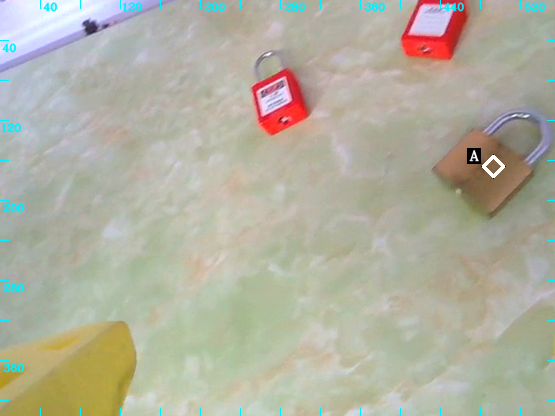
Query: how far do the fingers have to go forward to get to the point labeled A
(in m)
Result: 0.167 m
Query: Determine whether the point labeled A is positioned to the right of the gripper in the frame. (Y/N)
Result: Y
